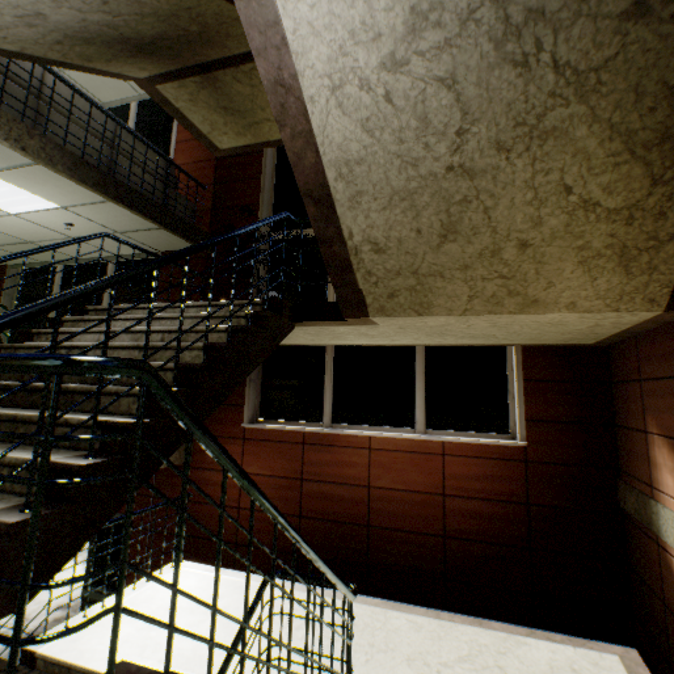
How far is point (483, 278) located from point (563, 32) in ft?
5.37

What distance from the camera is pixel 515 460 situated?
5447 millimetres

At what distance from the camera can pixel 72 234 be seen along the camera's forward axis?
6834 millimetres

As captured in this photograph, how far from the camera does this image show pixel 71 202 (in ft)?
18.3

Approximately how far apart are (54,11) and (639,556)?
7469mm

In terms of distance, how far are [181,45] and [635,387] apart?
609 cm

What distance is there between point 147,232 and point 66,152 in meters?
2.10

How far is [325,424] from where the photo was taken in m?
6.40

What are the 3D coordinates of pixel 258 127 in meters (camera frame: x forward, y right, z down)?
(6.61, -1.27, -3.44)

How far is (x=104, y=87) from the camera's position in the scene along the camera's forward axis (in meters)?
8.15

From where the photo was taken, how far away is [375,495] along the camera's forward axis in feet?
19.5

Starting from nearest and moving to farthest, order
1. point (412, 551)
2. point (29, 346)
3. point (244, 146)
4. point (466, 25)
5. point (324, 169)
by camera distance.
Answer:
1. point (466, 25)
2. point (324, 169)
3. point (29, 346)
4. point (412, 551)
5. point (244, 146)

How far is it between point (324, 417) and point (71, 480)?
17.4 ft

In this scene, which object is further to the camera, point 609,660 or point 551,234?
point 609,660

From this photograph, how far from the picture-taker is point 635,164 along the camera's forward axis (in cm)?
235

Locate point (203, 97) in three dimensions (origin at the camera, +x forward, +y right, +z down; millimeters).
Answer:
(5919, -1962, -3543)

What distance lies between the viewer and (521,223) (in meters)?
2.78

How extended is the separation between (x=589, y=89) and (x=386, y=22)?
111cm

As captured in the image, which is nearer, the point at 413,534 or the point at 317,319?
the point at 317,319

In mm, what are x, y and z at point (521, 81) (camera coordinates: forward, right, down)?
(2129, 975, -1352)

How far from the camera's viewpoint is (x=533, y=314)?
3.39 meters

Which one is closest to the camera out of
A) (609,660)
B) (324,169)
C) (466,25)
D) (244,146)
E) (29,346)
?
(466,25)

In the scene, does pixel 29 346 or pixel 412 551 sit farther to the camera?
pixel 412 551
